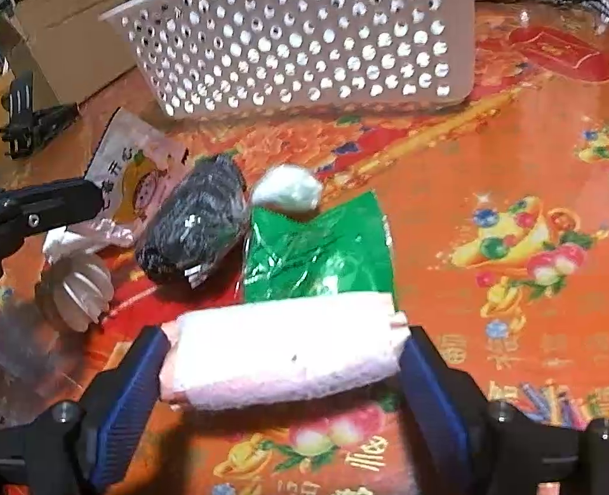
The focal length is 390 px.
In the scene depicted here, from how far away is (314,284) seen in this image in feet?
0.508

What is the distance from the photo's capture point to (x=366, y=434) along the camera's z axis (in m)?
0.123

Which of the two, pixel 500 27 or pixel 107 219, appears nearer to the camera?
pixel 107 219

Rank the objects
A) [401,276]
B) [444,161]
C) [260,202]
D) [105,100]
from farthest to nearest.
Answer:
[105,100]
[444,161]
[260,202]
[401,276]

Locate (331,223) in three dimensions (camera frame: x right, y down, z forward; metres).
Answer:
(0.012, -0.011, 0.176)

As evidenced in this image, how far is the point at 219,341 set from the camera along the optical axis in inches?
4.45

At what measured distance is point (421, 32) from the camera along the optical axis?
0.682 feet

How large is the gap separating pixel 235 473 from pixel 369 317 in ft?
0.244

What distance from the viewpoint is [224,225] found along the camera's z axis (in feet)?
0.550

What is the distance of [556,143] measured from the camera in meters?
0.205

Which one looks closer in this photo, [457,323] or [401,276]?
[457,323]

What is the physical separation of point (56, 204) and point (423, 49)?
22.4 centimetres

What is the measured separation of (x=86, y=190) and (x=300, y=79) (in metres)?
0.171

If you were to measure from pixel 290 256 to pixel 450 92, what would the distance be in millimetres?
166

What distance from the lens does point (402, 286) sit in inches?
6.45

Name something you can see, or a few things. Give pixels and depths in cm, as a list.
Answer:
- rolled pink towel (281,351): 10.8 cm
- wheel (77,291): 16.6 cm
- small pale ball (287,189): 18.8 cm
- thin snack packet (134,180): 18.5 cm

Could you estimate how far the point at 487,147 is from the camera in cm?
21.6

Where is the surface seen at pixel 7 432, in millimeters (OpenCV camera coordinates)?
(-65, 43, 61)
